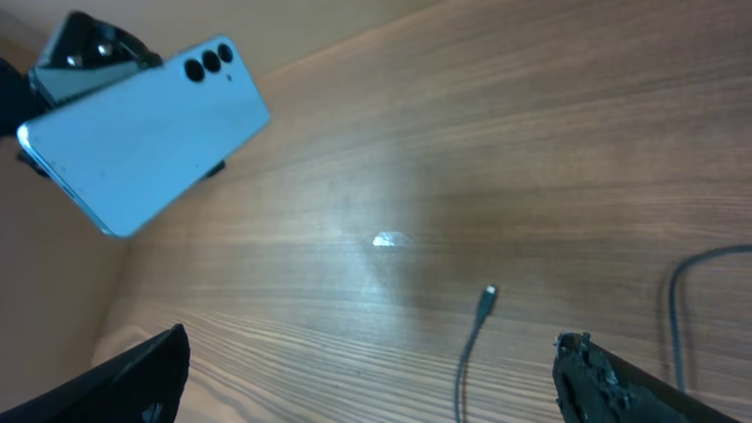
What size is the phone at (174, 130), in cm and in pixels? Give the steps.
Physical size ≈ 14.0 cm
Edges: (61, 187), (256, 90)
Size in pixels = sqrt((256 - 61)^2 + (187 - 90)^2) = 218 px
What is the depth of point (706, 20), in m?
0.367
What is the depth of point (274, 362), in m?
0.529
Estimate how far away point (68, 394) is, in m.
0.062
